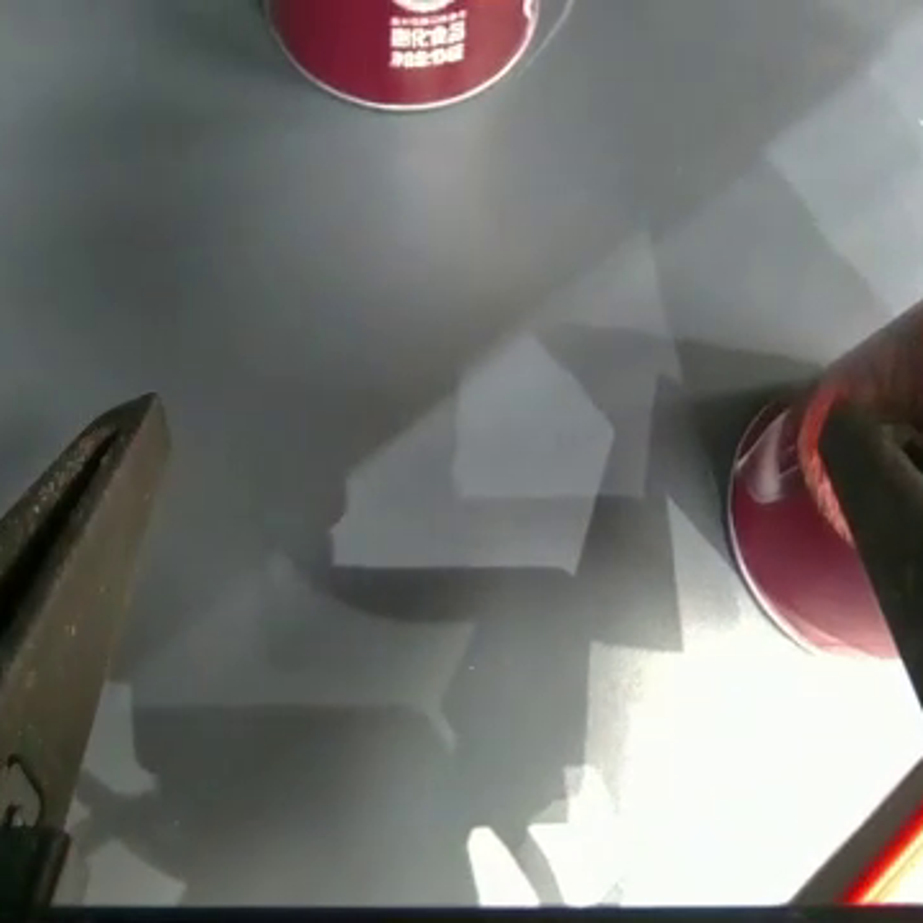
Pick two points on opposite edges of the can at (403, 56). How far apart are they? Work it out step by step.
True size ≈ 6.2 cm
Endpoints: (288, 56), (519, 56)
Size in the image = 519 - 288 = 231 px
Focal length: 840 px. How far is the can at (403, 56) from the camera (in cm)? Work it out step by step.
Distance = focal length · true size / size in the image = 840 · 6.2 / 231 = 22.5 cm
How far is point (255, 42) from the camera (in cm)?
22.7
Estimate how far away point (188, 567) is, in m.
0.198
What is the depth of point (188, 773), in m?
0.189
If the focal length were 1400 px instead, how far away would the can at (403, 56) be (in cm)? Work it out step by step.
Distance = focal length · true size / size in the image = 1400 · 6.2 / 231 = 37.6 cm
